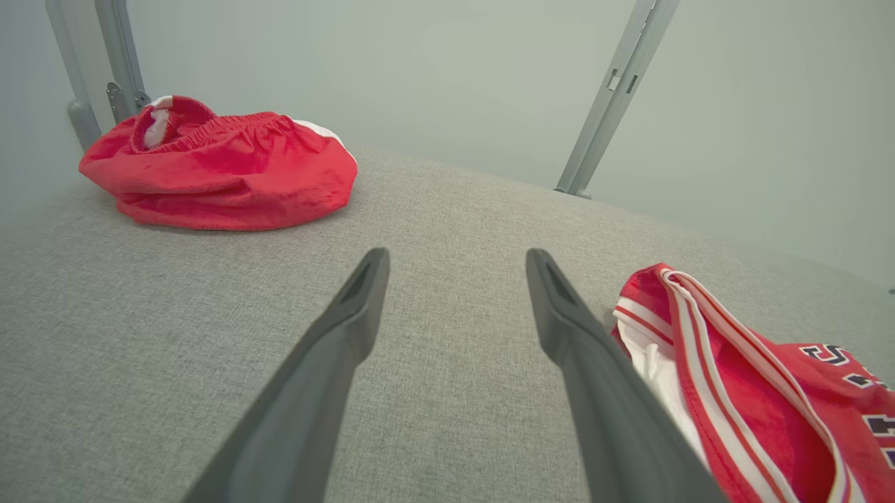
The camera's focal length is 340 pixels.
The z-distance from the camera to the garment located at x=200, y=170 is 25.2 centimeters.
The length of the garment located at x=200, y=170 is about 22.2 centimeters.
